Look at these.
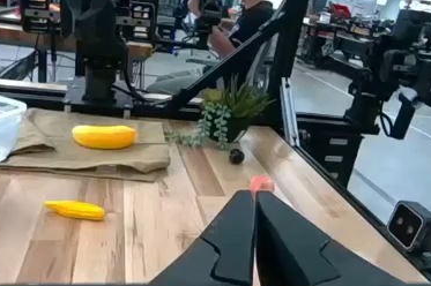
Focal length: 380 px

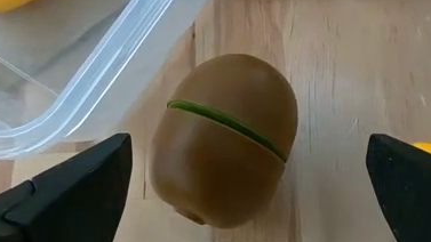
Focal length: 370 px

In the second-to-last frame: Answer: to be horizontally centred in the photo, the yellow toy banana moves right.
